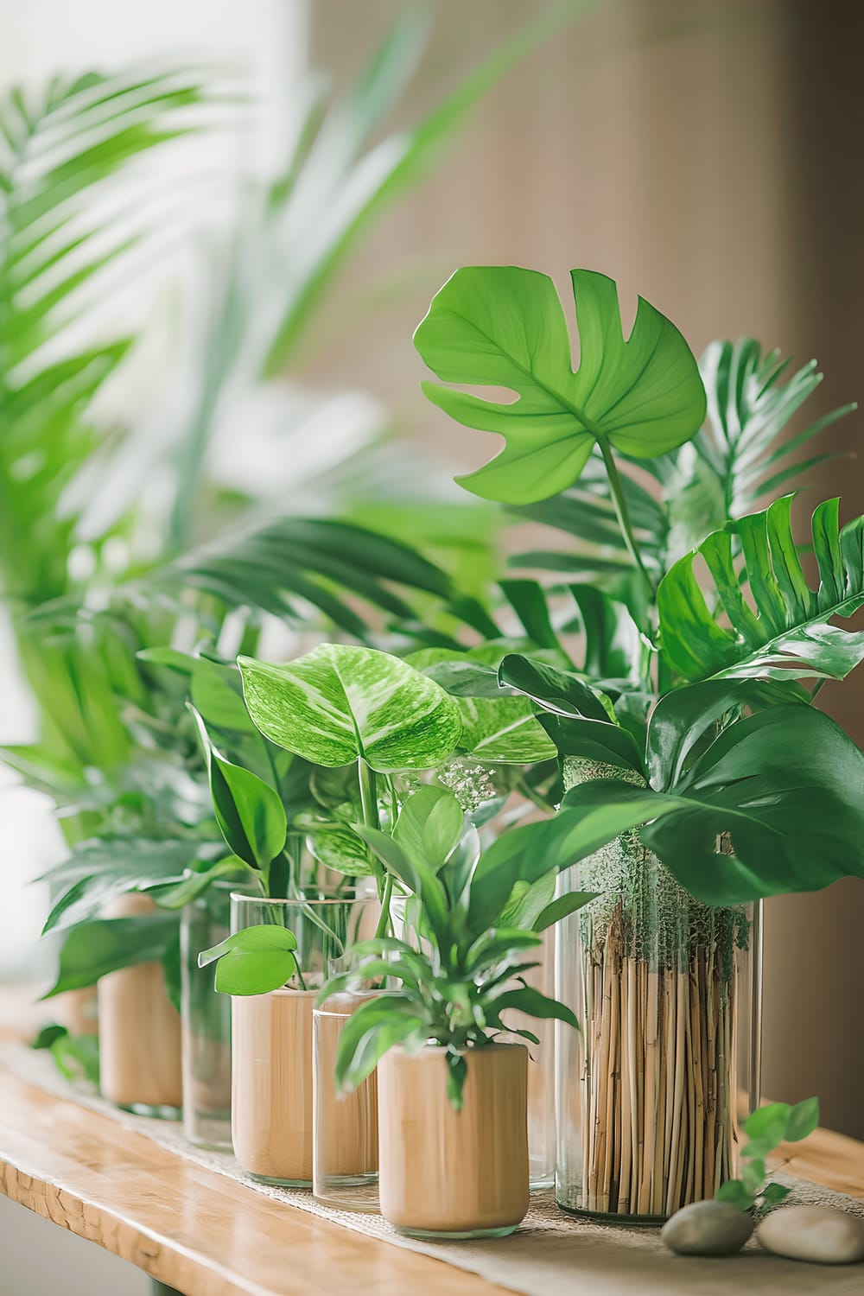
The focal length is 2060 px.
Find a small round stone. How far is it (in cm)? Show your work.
Position in the image: (708, 1229)
Edges: (661, 1234), (752, 1225)
Span in pixels = √((752 - 661)² + (1234 - 1225)²) = 91 px
True span ≈ 4.7 cm
Distance = focal length × true span / span in pixels = 2060 × 4.7 / 91 = 106.4 cm
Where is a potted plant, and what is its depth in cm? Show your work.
Position in the image: (295, 901)
Edges: (248, 1169), (357, 648)
Span in pixels = √((357 - 248)² + (1169 - 648)²) = 532 px
True span ≈ 30.3 cm
Distance = focal length × true span / span in pixels = 2060 × 30.3 / 532 = 117.3 cm
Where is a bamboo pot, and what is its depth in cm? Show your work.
Position in the image: (139, 1032)
Edges: (126, 897), (147, 1112)
Span in pixels = √((147 - 126)² + (1112 - 897)²) = 216 px
True span ≈ 14.5 cm
Distance = focal length × true span / span in pixels = 2060 × 14.5 / 216 = 138.3 cm
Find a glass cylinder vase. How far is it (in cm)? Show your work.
Position in the image: (653, 1036)
Edges: (633, 779), (653, 1222)
Span in pixels = √((653 - 633)² + (1222 - 779)²) = 443 px
True span ≈ 23.7 cm
Distance = focal length × true span / span in pixels = 2060 × 23.7 / 443 = 110.2 cm
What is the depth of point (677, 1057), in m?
1.090
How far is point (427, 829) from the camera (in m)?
1.080
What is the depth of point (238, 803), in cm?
116.9
